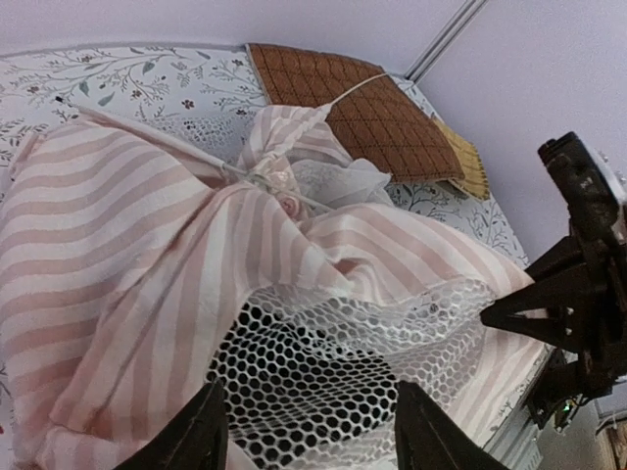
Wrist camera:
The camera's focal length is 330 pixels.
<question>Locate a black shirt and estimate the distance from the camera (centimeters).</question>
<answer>not found</answer>
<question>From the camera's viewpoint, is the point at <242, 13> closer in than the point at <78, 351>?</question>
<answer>no</answer>
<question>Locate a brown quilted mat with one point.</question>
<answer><362, 108></answer>
